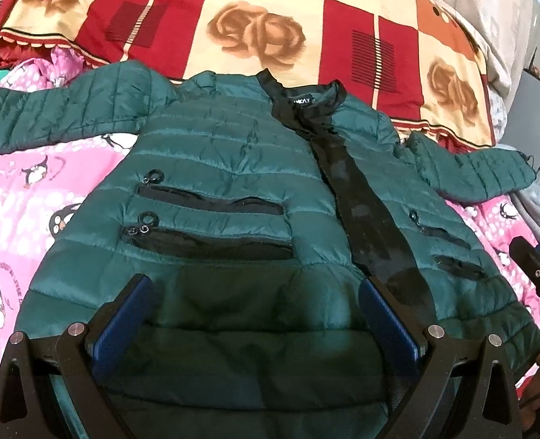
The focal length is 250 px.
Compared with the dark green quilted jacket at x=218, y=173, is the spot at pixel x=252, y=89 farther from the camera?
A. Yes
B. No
A
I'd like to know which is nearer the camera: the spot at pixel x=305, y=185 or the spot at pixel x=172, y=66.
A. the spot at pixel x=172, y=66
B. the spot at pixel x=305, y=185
B
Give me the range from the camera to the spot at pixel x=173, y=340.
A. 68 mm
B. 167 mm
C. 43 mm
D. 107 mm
D
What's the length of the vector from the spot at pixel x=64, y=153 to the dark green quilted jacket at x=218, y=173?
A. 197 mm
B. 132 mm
A
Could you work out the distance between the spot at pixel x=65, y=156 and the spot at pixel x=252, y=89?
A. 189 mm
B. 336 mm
B
